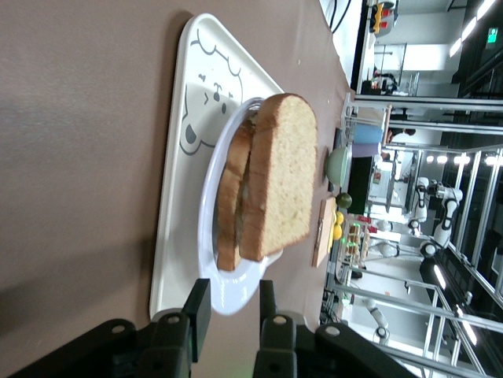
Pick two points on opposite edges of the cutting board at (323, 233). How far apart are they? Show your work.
Physical span ~ 25.5 cm
Opposite edges: (318, 266), (330, 197)
Apparent span = sqrt((330 - 318)**2 + (266 - 197)**2) = 70 px
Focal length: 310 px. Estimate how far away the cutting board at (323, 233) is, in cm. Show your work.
Distance from the camera = focal length * physical span / apparent span = 310 * 25.5 / 70 = 112.9 cm
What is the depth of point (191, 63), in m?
0.24
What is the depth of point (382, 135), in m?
1.21
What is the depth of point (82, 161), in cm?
16.9
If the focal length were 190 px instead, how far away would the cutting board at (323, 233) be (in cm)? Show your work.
Distance from the camera = focal length * physical span / apparent span = 190 * 25.5 / 70 = 69.2 cm
